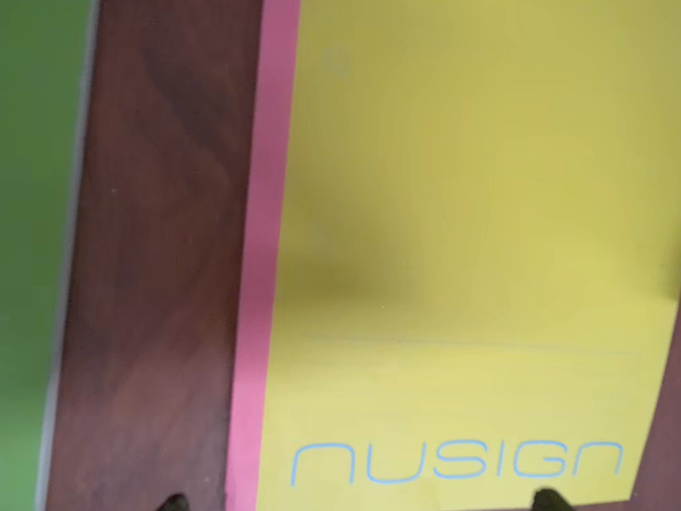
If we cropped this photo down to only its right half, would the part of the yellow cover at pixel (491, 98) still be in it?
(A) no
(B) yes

B

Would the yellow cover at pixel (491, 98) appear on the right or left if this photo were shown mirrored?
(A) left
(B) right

A

